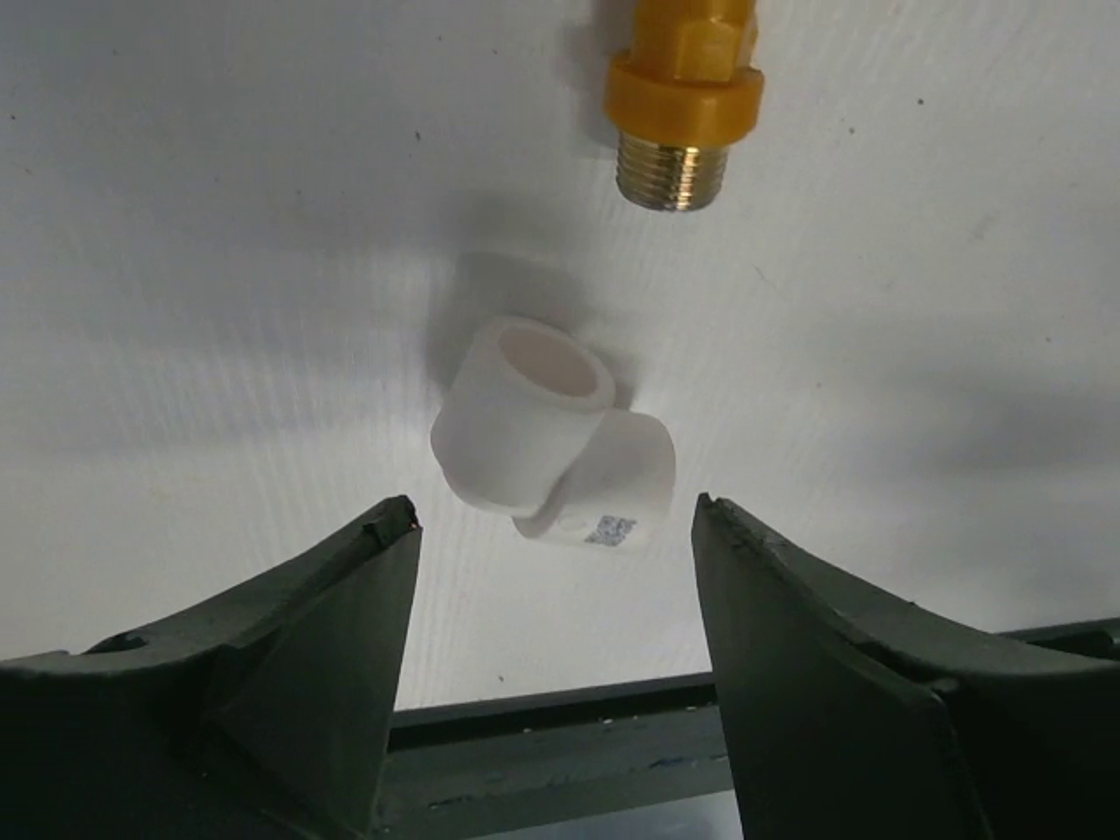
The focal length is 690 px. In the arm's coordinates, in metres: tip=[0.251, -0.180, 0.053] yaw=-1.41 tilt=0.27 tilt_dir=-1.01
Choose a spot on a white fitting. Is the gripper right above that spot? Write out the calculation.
White fitting: pixel (527, 403)
Spot straight below the gripper: (547, 484)
Offset right in the picture ≈ -0.003 m
Offset up in the picture ≈ 0.021 m
Picture right, in the arm's axes = (cos(yaw), sin(yaw)) = (cos(-1.41), sin(-1.41)) = (0.160, -0.987)
Picture up, in the arm's axes = (-sin(yaw), cos(yaw)) = (0.987, 0.160)
Move = offset right × picture right + offset up × picture up = -0.003 × (0.160, -0.987) + 0.021 × (0.987, 0.160) = (0.020, 0.006) m
Target = tip + move = (0.251, -0.180) + (0.020, 0.006) = (0.271, -0.174) m
Distance to move = √(0.020² + 0.006²) = 0.021 m
Lined up (within 0.02 m)? 0.021 ≥ 0.02, so no
